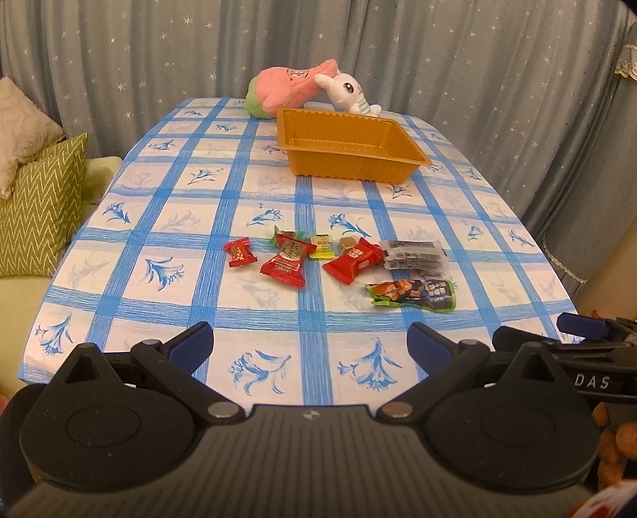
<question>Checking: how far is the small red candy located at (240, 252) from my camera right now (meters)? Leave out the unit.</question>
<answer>0.337</answer>
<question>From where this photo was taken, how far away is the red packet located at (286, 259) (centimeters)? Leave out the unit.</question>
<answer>32.5</answer>
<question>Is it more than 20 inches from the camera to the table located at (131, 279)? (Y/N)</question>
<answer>N</answer>
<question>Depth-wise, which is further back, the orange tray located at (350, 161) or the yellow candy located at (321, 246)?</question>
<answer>orange tray</answer>
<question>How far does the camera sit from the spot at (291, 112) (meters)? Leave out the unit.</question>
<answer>0.571</answer>
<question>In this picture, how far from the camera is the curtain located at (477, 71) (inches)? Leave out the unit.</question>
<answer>30.3</answer>
